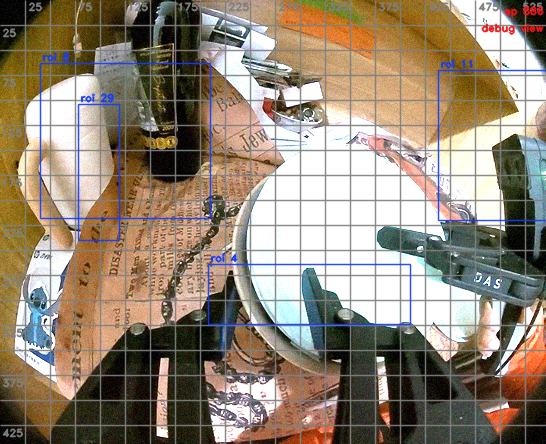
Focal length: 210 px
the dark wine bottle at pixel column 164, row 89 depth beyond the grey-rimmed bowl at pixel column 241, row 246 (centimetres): 3.3
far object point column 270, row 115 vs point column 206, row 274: point column 270, row 115
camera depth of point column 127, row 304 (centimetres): 12.5
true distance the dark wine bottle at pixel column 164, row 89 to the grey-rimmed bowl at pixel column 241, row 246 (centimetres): 15.7
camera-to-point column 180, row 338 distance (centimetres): 6.1
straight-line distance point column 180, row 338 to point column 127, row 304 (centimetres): 10.4
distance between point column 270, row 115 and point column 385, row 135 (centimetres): 33.5
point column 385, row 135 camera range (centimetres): 45.1
